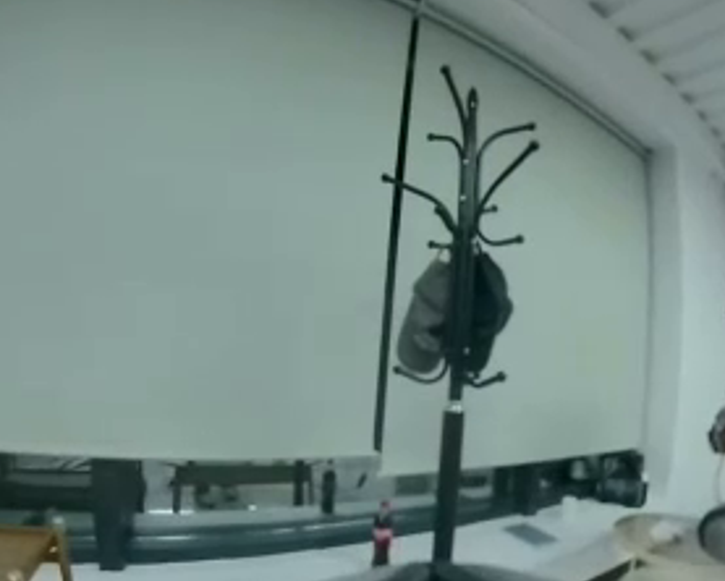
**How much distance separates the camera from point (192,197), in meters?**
1.125 m

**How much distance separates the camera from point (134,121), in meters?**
1.087 m

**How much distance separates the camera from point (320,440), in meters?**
1.162 m

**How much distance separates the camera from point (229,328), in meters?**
1.115 m

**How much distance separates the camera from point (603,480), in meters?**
1.662 m

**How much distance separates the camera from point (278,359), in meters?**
1.156 m

